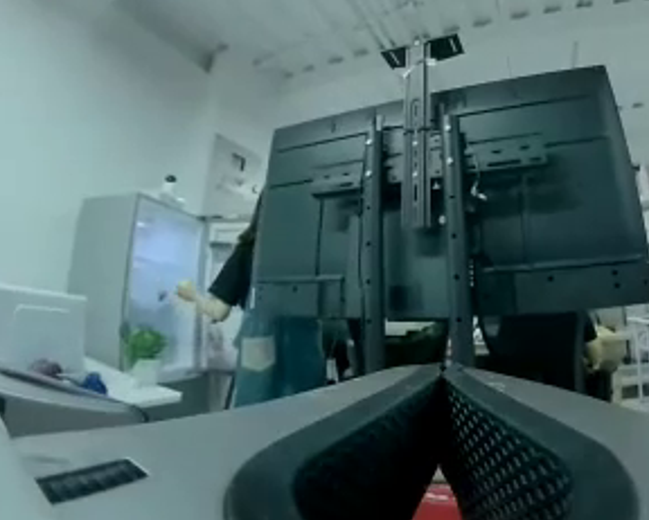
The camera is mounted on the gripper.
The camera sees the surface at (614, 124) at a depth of 64.4 centimeters.
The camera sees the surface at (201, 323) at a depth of 198.4 centimeters.
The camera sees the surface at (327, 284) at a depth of 105.8 centimeters.
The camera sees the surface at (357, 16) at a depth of 210.2 centimeters.
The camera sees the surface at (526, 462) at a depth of 6.3 centimeters.
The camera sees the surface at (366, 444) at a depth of 8.1 centimeters.
